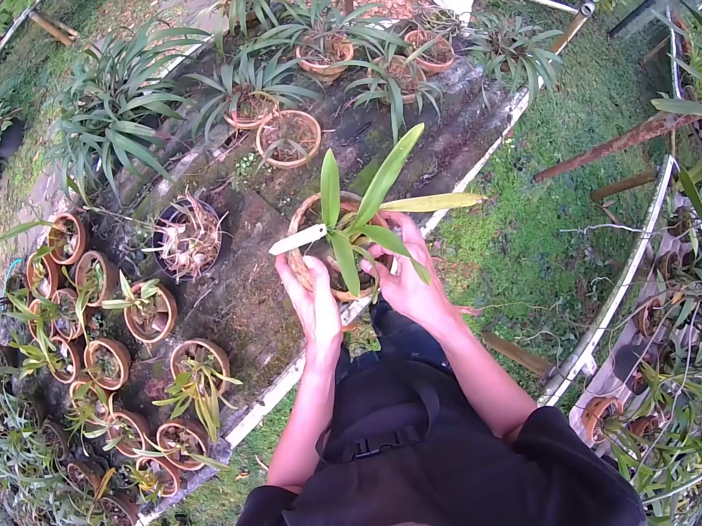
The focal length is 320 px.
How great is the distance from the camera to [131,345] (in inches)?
27.69

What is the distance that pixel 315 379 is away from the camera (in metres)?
0.38

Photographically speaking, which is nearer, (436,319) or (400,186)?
(436,319)

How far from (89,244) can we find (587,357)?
159.9 centimetres

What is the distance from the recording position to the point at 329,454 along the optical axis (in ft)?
1.08

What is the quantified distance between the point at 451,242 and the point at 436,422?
3.931 feet

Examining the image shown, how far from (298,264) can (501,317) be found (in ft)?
4.43

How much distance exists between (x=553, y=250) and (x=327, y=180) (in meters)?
1.61

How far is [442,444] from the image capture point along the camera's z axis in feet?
0.94

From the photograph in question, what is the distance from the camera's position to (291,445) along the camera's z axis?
369 mm

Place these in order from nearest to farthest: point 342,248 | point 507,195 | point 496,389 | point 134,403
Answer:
point 342,248
point 496,389
point 134,403
point 507,195

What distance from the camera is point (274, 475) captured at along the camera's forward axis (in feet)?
1.19

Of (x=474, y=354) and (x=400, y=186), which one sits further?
(x=400, y=186)

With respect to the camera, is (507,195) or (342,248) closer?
(342,248)

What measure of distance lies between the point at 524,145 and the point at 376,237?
59.71 inches

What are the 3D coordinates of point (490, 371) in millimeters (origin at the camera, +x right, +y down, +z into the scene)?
(178, 133, 352)

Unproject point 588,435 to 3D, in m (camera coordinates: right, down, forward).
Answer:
(0.814, 0.556, 0.707)

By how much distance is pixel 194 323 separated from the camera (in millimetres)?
715

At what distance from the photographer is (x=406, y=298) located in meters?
0.37

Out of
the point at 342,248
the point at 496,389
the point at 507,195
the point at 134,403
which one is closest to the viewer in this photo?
the point at 342,248

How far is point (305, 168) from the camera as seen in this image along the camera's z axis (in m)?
0.77

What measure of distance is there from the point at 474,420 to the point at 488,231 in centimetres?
126.5

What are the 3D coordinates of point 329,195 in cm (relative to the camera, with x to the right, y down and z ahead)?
(-2.1, -6.8, 31.3)
